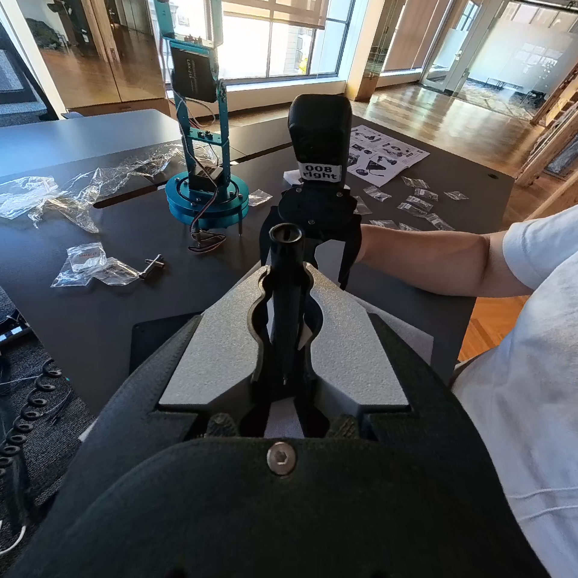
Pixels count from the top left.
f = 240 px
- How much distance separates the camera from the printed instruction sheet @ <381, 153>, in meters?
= 0.764
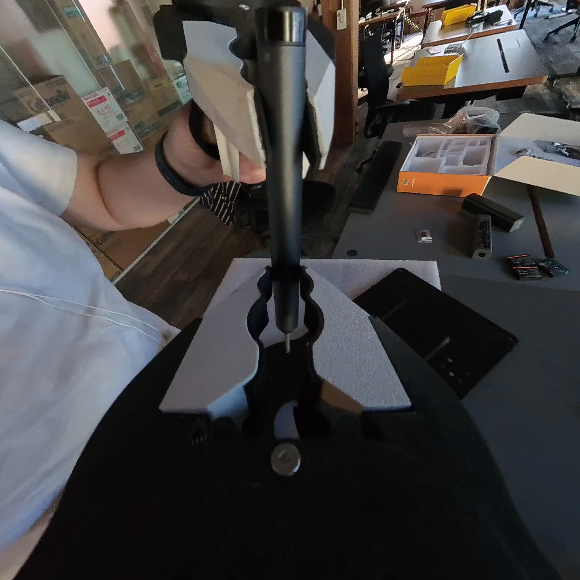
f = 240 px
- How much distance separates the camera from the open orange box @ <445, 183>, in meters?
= 0.893
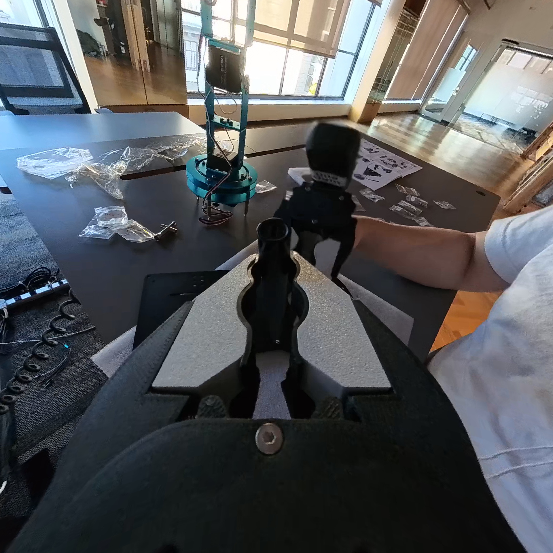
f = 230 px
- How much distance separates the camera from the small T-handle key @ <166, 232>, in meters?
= 0.368
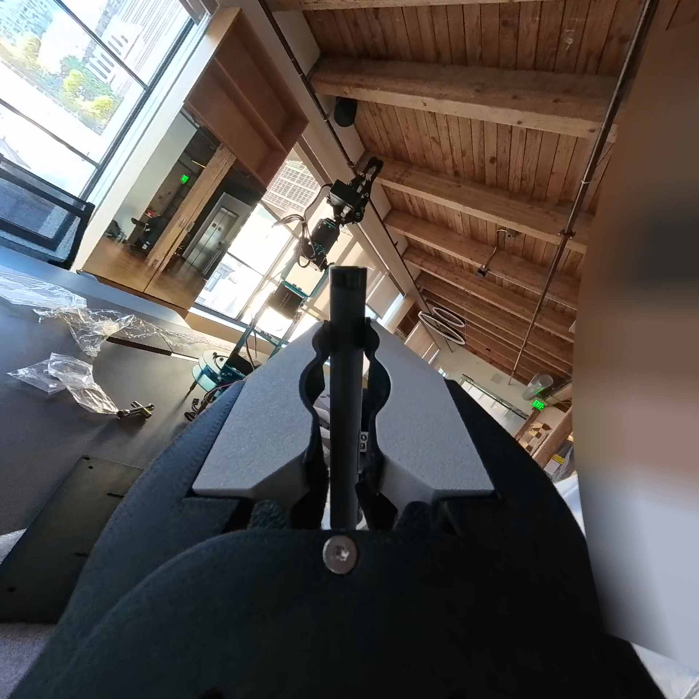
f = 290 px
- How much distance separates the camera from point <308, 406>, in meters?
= 0.085
